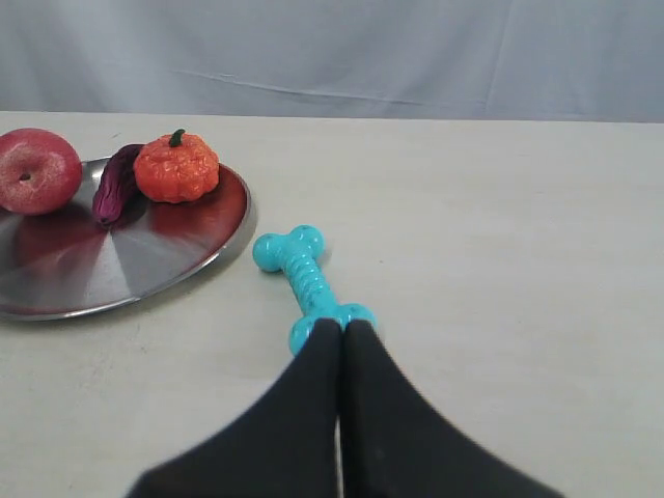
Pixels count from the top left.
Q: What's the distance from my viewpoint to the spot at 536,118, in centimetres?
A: From where the picture was taken, the spot at 536,118 is about 104.3 cm away.
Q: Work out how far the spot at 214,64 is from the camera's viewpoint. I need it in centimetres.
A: The spot at 214,64 sits 104.0 cm from the camera.
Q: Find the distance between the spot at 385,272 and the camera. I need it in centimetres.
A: Looking through the camera, the spot at 385,272 is about 41.6 cm away.
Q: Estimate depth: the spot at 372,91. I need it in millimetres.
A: The distance from the camera to the spot at 372,91 is 1050 mm.
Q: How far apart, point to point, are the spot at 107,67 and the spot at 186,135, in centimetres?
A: The distance of the spot at 107,67 from the spot at 186,135 is about 65.6 cm.
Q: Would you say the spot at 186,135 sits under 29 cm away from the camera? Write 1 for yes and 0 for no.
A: 0
